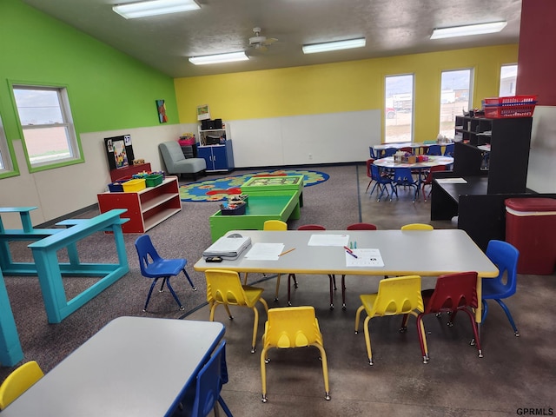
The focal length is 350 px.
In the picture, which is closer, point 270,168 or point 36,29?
point 36,29

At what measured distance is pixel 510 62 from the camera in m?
9.99

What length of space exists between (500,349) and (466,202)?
1.90 meters

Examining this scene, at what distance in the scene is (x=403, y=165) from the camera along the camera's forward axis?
6863mm

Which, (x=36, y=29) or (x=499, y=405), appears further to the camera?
(x=36, y=29)

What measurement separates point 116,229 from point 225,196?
4.01 metres

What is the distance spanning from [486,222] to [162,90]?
396 inches

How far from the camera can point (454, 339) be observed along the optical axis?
112 inches

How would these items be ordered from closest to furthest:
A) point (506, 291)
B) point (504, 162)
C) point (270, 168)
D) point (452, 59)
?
point (506, 291) → point (504, 162) → point (452, 59) → point (270, 168)

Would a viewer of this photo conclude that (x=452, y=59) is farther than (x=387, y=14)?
Yes

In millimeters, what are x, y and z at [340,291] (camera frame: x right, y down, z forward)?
(653, 872, 3723)

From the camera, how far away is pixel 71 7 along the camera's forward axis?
648cm

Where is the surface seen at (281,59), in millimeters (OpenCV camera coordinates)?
(114, -4345, 10328)

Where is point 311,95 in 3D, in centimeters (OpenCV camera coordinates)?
(107, -359, 1130)

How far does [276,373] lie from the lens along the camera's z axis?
2.60m

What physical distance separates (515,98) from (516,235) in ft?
5.20

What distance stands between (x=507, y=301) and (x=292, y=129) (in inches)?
359

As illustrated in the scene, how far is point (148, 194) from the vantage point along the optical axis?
710 cm

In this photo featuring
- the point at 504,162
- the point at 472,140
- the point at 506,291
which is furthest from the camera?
the point at 472,140

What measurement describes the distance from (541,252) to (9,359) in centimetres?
513

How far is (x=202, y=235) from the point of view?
5.72 m

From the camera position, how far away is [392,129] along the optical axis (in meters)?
11.3

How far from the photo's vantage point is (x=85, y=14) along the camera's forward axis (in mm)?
6754
